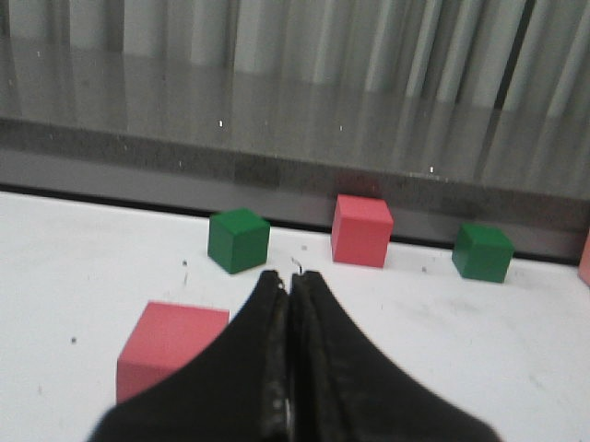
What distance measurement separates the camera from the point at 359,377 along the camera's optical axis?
0.234 ft

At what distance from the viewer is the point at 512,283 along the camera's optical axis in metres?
0.545

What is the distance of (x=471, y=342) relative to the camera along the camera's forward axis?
1.416 ft

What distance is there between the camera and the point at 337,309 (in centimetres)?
10.0

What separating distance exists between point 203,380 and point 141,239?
0.483 m

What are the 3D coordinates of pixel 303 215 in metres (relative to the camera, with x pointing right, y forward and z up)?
(0.011, 0.594, -0.020)

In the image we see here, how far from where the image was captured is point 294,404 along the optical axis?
10.1 cm

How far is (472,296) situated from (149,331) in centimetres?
36.0

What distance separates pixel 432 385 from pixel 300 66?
95.1cm

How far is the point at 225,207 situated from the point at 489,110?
82.7cm

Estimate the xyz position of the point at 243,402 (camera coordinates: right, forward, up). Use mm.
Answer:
(-7, 61, -27)

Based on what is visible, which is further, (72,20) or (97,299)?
(72,20)

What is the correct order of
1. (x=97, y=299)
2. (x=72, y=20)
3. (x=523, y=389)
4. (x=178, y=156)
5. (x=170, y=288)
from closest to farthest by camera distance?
(x=523, y=389) < (x=97, y=299) < (x=170, y=288) < (x=178, y=156) < (x=72, y=20)

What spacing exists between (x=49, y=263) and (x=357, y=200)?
1.128 feet

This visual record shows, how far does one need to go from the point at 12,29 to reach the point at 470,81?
1154 millimetres

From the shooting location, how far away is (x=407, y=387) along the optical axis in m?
0.069

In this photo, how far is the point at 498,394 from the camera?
37.3 cm

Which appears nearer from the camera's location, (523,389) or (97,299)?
(523,389)

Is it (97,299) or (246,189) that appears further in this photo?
(246,189)

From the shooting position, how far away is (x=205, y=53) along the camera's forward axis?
1.144 m

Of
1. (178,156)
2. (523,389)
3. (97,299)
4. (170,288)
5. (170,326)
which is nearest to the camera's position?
(170,326)

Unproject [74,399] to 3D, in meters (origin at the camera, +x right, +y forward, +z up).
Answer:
(-0.154, 0.316, -0.138)

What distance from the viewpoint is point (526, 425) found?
347 millimetres
